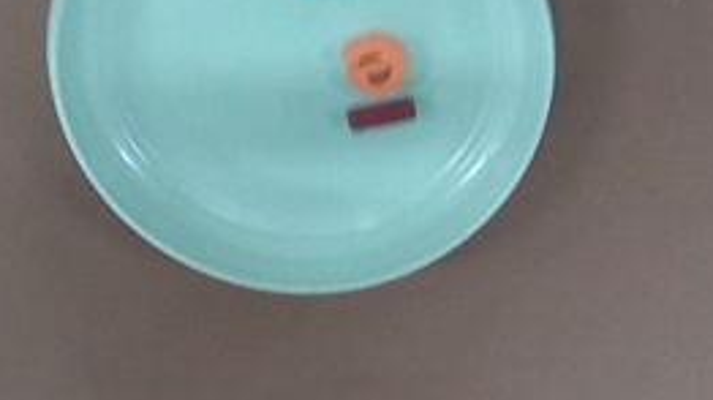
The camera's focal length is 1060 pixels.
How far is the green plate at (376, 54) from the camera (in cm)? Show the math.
Actual span ~ 19.6 cm
Endpoints: (50, 54), (553, 54)
Apparent span = 553 - 50 = 503 px
Depth = focal length * actual span / apparent span = 1060 * 19.6 / 503 = 41.3 cm
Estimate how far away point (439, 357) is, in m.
0.490
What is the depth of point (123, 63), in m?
0.429
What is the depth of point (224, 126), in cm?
44.3
